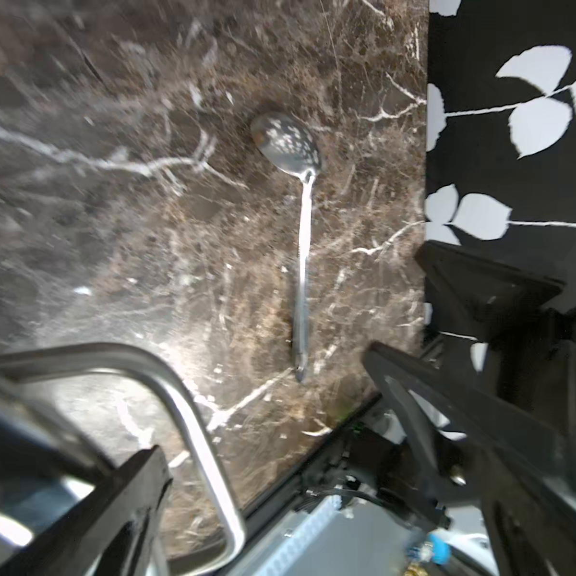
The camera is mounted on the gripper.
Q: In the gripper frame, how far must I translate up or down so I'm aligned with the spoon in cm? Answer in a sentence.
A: In the wrist view, the vertical jog that puts the tool tip in line with the spoon is 6.0 centimeters up.
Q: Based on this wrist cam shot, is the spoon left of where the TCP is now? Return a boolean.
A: true
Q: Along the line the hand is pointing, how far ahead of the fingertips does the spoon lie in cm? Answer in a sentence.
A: The remaining forward travel before the fingers are even with the spoon is 27.3 centimeters.
